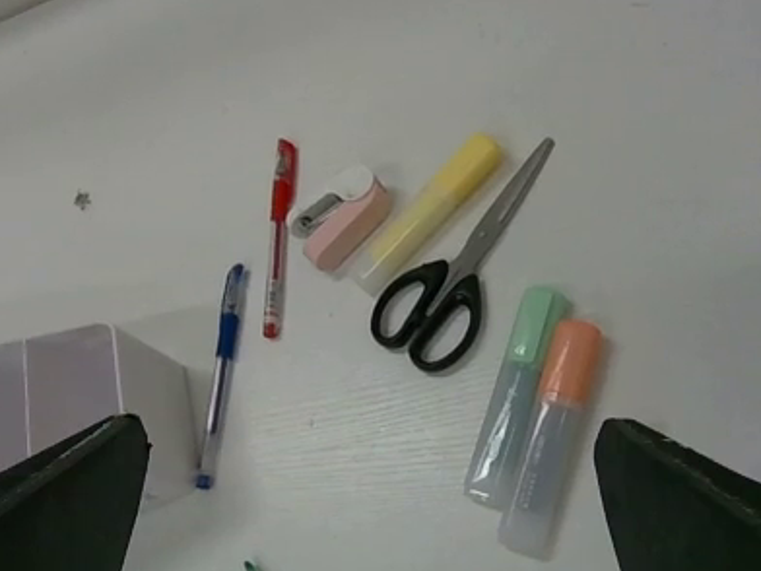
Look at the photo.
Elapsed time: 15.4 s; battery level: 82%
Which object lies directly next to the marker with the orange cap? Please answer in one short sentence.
The marker with the light green cap lies directly next to it.
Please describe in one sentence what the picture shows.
The picture shows assorted stationery, including pens, markers and a cutting tool, spread on a white surface beside a pale container, with dark gripper fingers at the lower corners.
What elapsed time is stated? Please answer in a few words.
15.4 s
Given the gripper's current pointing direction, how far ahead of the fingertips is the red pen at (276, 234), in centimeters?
Something like 29.9 centimetres.
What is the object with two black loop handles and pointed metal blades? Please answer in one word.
Scissors
